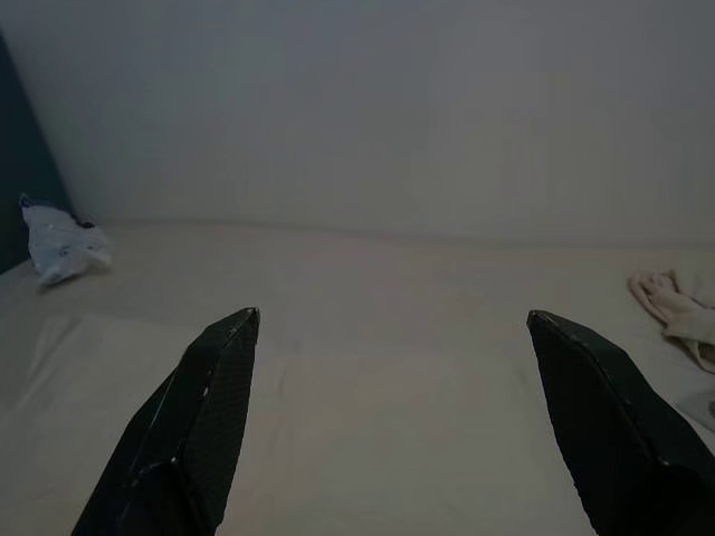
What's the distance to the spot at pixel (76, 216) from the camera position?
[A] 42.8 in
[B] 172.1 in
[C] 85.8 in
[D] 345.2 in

A

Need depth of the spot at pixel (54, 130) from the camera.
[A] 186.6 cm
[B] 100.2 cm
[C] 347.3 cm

B

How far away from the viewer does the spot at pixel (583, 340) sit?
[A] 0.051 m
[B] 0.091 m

B

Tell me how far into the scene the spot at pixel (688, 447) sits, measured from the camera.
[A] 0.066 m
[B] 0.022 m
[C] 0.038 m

A

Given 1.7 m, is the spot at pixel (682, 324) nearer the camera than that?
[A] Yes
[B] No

A

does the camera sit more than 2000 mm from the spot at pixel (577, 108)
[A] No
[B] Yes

A

